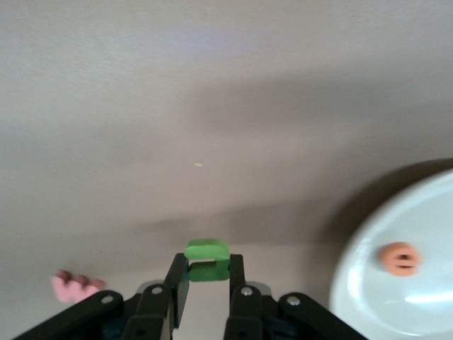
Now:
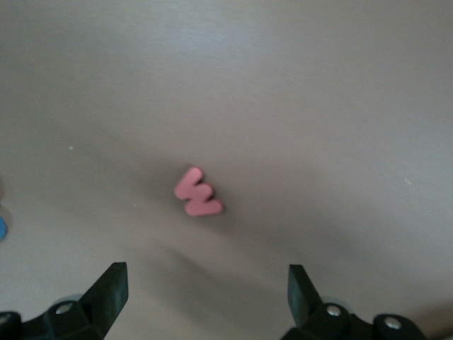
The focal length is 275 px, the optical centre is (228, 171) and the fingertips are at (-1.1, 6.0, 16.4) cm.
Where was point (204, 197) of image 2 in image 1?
[78, 289]
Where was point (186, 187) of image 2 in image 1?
[61, 292]
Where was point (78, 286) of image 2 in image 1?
out of view
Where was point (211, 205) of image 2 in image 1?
[89, 289]
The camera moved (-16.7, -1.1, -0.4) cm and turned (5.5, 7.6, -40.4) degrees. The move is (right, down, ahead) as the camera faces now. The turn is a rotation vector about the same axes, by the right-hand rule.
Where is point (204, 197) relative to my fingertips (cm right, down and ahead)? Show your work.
Match in image 1: (78, 289)
Lens distortion: small
With the camera's turn undone = (78, 289) rotated by (-5.5, -7.6, 40.4) degrees = (-34, 175)
Shift in x = -34 − 204 = -238 px
Pixels from centre = -34 − 228 = -262 px
Depth = (focal length × move right − pixels from centre × move ahead) ÷ shift = (275 × (-16.7) − (-262) × (-0.4)) ÷ (-238) = (-4592.5 − 104.8) ÷ (-238) = -4697.3 ÷ (-238) = 19.7 cm
Right of the camera = (x − centre x) × depth ÷ focal length = (204 − 228) × 19.7 ÷ 275 = -1.7 cm
Down from the camera = (y − centre y) × depth ÷ focal length = (197 − 171) × 19.7 ÷ 275 = 1.9 cm
From the fingertips = (right, down, depth) − fingertips = (-1.7, 1.9, 19.7) − (-1.1, 6.0, 16.4) = (-0.6, -4.1, 3.3) cm
If I closed now, would that point be between the fingertips? no
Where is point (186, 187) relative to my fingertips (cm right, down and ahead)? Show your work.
Match in image 1: (61, 292)
Lens distortion: small
With the camera's turn undone = (61, 292) rotated by (-5.5, -7.6, 40.4) degrees = (-53, 165)
Shift in x = -53 − 186 = -239 px
Pixels from centre = -53 − 228 = -281 px
Depth = (focal length × move right − pixels from centre × move ahead) ÷ shift = (275 × (-16.7) − (-281) × (-0.4)) ÷ (-239) = (-4592.5 − 112.4) ÷ (-239) = -4704.9 ÷ (-239) = 19.7 cm
Right of the camera = (x − centre x) × depth ÷ focal length = (186 − 228) × 19.7 ÷ 275 = -3.0 cm
Down from the camera = (y − centre y) × depth ÷ focal length = (187 − 171) × 19.7 ÷ 275 = 1.1 cm
From the fingertips = (right, down, depth) − fingertips = (-3.0, 1.1, 19.7) − (-1.1, 6.0, 16.4) = (-1.9, -4.9, 3.3) cm
If I closed now, would that point be between the fingertips? no
